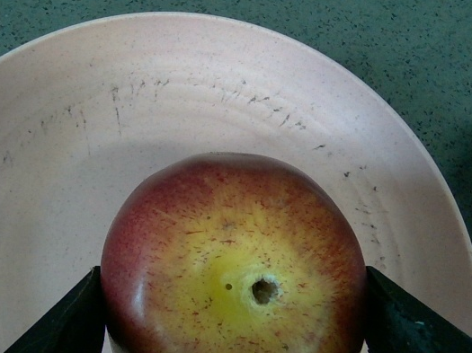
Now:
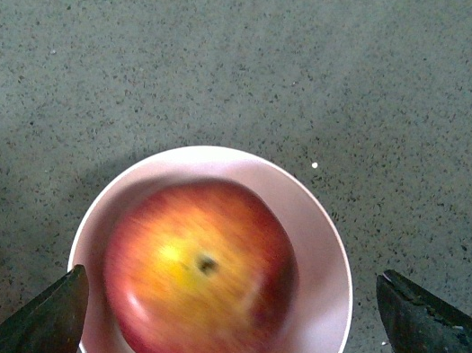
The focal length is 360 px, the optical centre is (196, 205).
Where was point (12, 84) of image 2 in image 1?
[385, 19]
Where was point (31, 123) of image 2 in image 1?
[407, 61]
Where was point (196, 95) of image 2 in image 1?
out of view
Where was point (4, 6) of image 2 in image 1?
out of view
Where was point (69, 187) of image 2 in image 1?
[451, 131]
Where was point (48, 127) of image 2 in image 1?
[423, 68]
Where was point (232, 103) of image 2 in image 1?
out of view
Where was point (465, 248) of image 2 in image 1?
out of view
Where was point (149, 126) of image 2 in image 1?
out of view
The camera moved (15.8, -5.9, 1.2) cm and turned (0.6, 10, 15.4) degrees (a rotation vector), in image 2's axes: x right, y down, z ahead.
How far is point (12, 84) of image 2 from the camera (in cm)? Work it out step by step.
Match in image 1: (385, 19)
Lens distortion: small
Corrected for the turn = (385, 19) rotated by (-0.6, -10, -15.4) degrees = (260, 2)
Disparity in x = 260 - 12 = 248 px
Pixels from centre = 260 - 196 = 64 px
Depth = (focal length * move right - pixels from centre * move ahead) / disparity = (360 * 15.8 - 64 * 1.2) / 248 = (5688 - 76.8) / 248 = 5611.2 / 248 = 22.6 cm
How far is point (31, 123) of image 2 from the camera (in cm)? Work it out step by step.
Match in image 1: (407, 61)
Lens distortion: small
Corrected for the turn = (407, 61) rotated by (-0.6, -10, -15.4) degrees = (289, 36)
Disparity in x = 289 - 31 = 258 px
Pixels from centre = 289 - 196 = 93 px
Depth = (focal length * move right - pixels from centre * move ahead) / disparity = (360 * 15.8 - 93 * 1.2) / 258 = (5688 - 111.6) / 258 = 5576.4 / 258 = 21.6 cm
